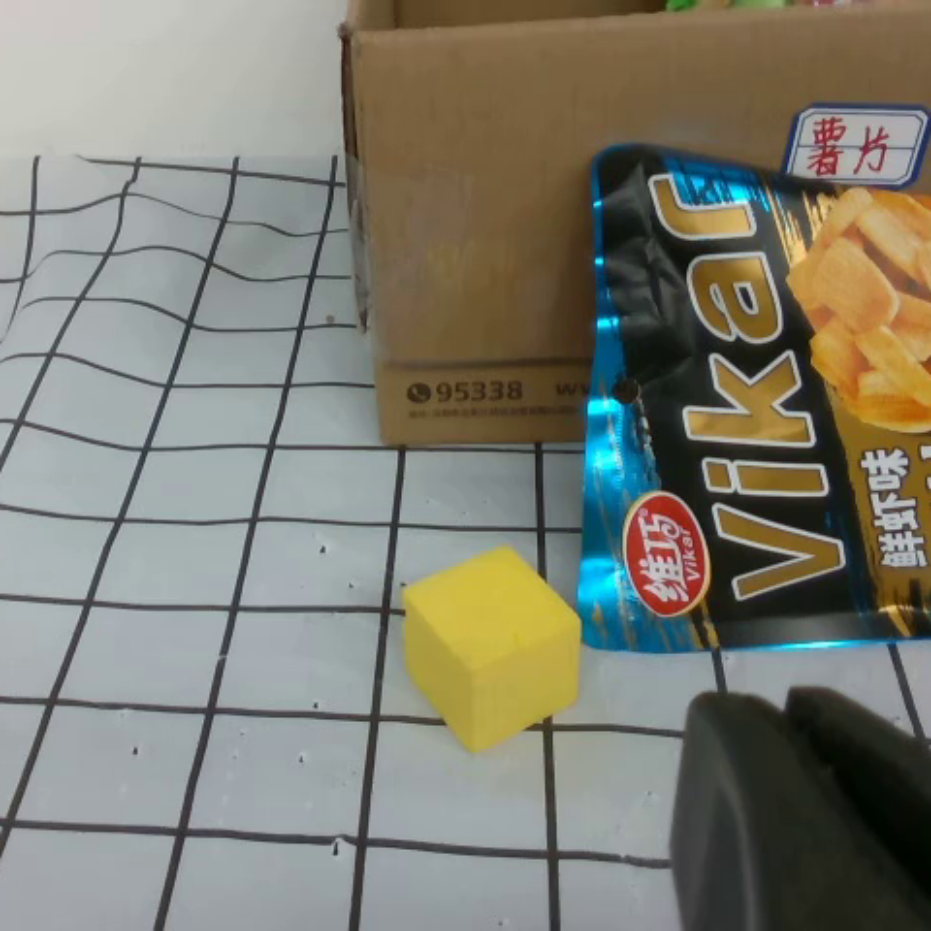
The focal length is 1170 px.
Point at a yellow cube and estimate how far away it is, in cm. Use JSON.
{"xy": [491, 646], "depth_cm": 32.3}
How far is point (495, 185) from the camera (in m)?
0.360
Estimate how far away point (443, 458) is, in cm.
43.6
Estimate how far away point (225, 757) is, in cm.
34.4
